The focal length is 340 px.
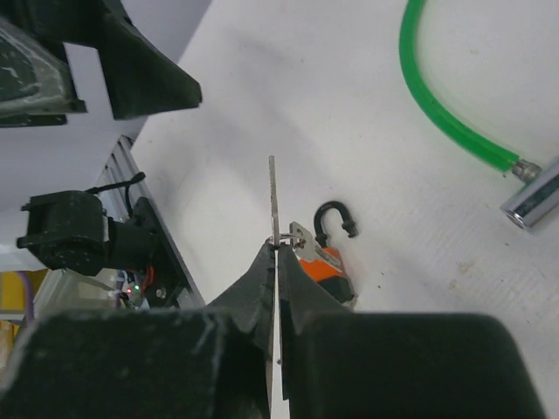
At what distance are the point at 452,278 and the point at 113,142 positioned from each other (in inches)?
26.48

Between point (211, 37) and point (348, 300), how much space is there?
17.83 inches

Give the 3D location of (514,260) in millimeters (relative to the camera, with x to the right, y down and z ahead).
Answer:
(137, 29, 198)

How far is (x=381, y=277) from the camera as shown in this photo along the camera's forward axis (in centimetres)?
24.9

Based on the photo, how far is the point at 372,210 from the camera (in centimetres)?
26.7

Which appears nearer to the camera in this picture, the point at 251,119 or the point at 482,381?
the point at 482,381

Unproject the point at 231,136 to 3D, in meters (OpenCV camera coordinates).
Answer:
(-0.060, -0.092, 0.417)

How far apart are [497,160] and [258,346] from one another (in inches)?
8.51

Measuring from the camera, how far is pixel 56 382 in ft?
0.099

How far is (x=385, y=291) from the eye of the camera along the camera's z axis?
244mm

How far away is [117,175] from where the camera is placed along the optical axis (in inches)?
25.09

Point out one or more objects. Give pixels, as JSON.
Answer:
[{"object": "small silver key", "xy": [273, 200]}]

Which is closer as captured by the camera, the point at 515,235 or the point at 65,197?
the point at 515,235

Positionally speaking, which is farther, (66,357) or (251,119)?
(251,119)

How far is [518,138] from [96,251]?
41.4cm

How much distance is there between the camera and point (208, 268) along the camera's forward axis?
384 mm

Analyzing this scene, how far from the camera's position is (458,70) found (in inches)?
9.76

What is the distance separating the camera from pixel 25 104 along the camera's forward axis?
5.26 inches
